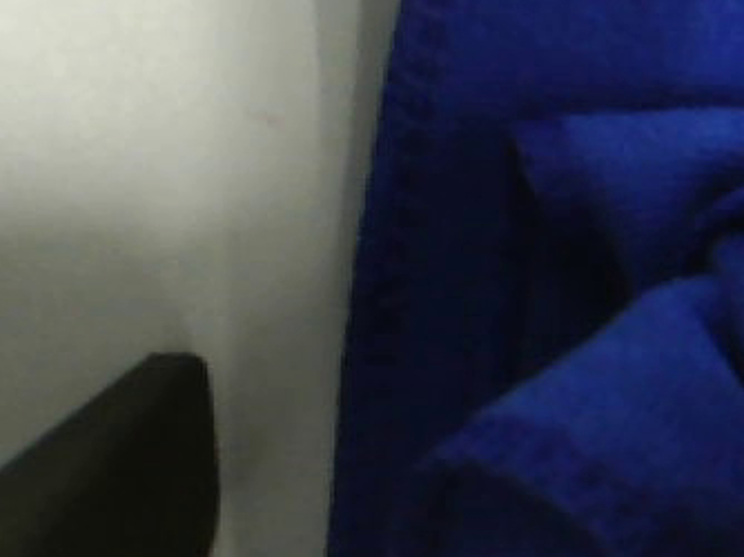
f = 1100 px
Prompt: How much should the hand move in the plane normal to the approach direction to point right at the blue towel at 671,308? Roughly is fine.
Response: 1 cm right; 2 cm up

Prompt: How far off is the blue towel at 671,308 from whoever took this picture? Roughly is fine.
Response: 10 cm

